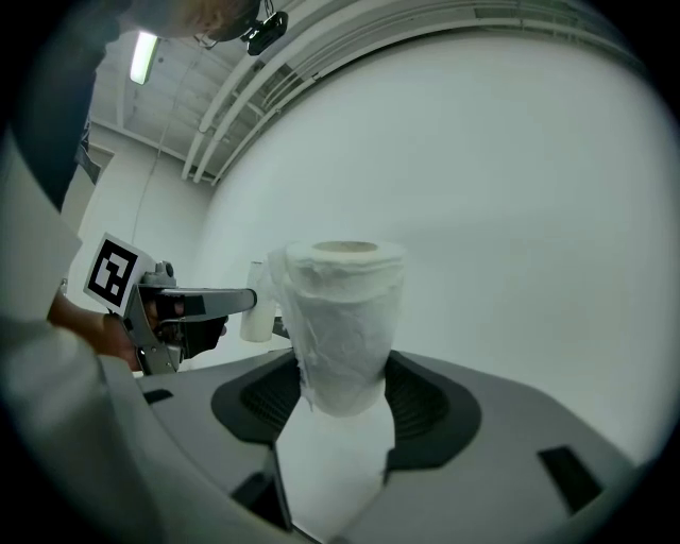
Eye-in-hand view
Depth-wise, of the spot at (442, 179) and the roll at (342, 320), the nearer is the roll at (342, 320).
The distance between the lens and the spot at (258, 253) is 53.5 cm.
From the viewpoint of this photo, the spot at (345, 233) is 34.0 cm away.
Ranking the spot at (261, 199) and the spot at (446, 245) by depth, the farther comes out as the spot at (261, 199).
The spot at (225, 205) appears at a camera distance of 106.7 cm.
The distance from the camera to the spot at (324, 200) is 40.0 cm.
